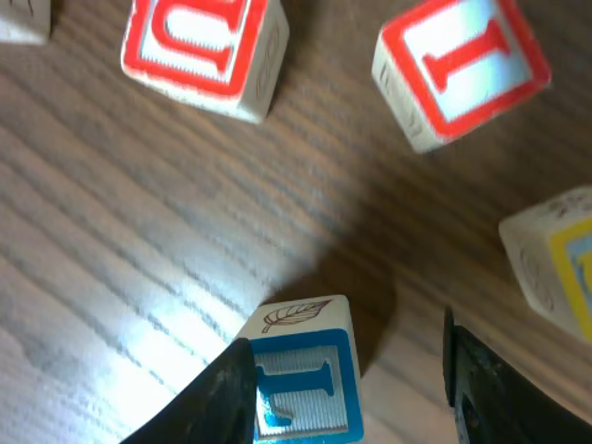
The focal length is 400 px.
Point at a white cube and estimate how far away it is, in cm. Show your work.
Pixel: (299, 331)
Endpoints: (258, 380), (358, 366)
Apparent size = √((358 - 258)² + (380 - 366)²) = 101 px
True size ≈ 2.5 cm
Depth = focal length × true size / apparent size = 400 × 2.5 / 101 = 9.9 cm
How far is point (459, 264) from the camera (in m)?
0.125
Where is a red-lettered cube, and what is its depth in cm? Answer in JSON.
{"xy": [460, 67], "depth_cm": 9.1}
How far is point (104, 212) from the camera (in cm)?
12.6
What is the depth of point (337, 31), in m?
0.120
